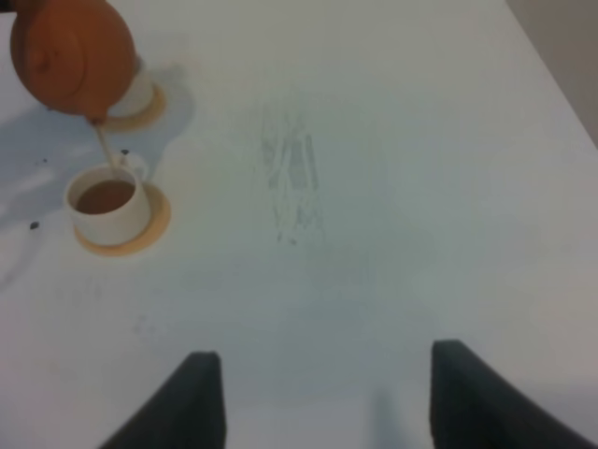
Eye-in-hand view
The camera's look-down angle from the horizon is 52°.
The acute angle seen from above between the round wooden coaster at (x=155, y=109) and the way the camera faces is 40°.
